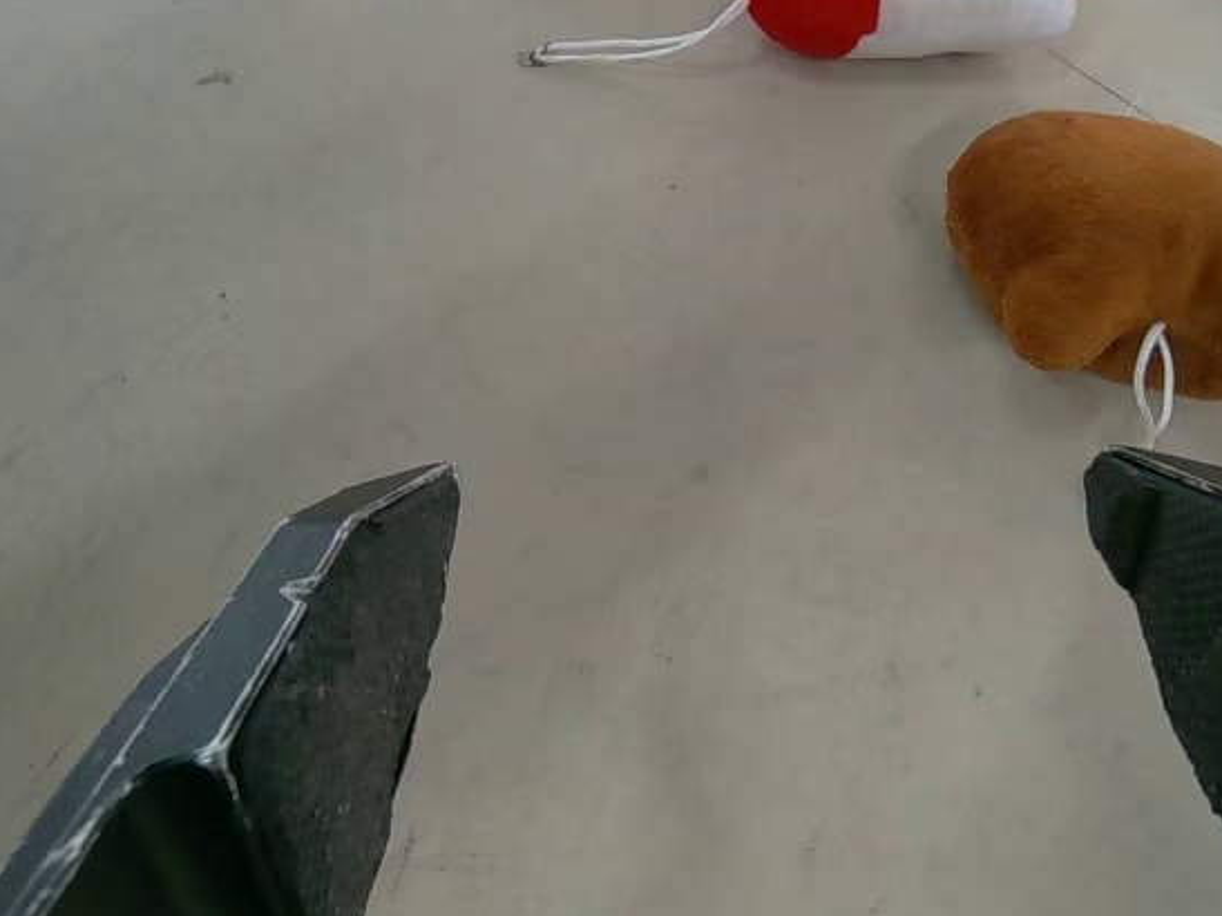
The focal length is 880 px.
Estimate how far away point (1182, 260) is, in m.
0.207
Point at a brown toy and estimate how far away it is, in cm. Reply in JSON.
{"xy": [1098, 226], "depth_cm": 20.7}
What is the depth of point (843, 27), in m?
0.262
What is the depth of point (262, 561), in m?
0.072
